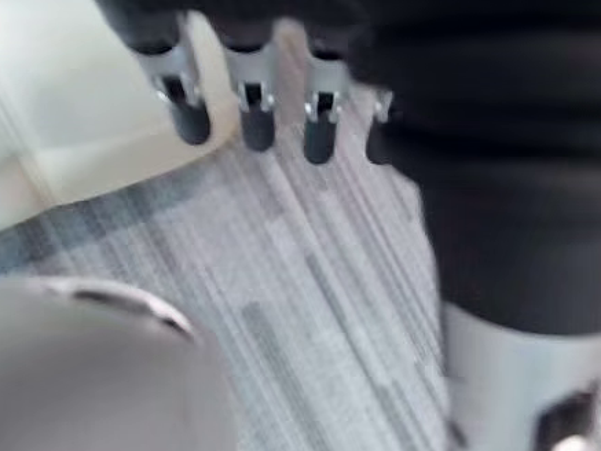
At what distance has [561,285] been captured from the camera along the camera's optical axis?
9.4 cm

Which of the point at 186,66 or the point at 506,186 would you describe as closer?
the point at 506,186

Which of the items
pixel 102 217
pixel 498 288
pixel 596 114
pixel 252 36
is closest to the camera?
pixel 596 114

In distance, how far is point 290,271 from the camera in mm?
646

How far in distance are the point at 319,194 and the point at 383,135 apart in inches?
24.56

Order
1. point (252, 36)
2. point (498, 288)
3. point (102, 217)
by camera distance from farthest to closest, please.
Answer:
point (102, 217) → point (252, 36) → point (498, 288)

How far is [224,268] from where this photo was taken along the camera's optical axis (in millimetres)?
610

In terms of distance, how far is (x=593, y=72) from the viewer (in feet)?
0.233

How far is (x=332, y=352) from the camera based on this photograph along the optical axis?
635mm

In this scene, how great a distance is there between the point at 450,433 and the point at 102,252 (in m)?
0.526

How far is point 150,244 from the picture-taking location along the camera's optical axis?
1.901 feet

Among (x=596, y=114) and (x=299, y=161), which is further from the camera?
(x=299, y=161)

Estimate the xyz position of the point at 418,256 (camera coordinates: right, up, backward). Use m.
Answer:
(0.214, -0.056, -0.744)

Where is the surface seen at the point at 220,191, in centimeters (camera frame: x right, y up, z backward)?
(-12.2, 5.1, -63.9)

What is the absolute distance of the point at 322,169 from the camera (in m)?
0.720

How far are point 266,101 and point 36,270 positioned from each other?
0.495 m

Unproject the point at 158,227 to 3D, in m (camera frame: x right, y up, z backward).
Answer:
(-0.199, -0.003, -0.590)

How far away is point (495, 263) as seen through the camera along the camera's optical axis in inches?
3.90

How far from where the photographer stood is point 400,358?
67.6 cm

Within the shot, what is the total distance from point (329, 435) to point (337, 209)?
1.155ft

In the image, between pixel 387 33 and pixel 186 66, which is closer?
pixel 387 33

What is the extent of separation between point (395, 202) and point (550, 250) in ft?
2.235

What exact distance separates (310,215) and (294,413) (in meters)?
0.303
